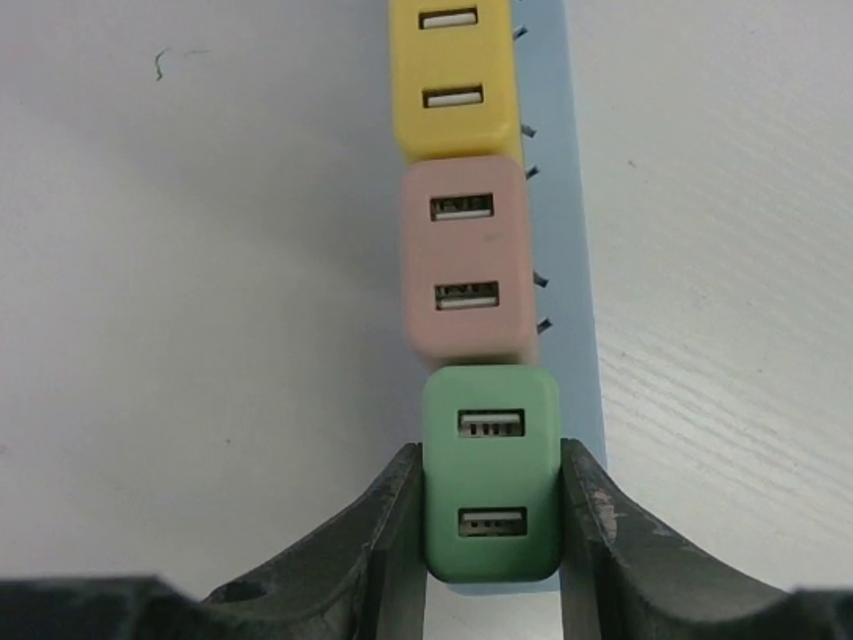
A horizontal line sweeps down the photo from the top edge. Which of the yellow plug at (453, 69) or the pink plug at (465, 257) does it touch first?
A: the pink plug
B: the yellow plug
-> B
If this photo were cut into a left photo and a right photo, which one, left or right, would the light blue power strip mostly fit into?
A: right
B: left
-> A
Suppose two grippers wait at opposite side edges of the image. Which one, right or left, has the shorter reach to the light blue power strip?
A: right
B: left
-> A
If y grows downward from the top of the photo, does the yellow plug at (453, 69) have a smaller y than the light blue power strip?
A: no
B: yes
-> B
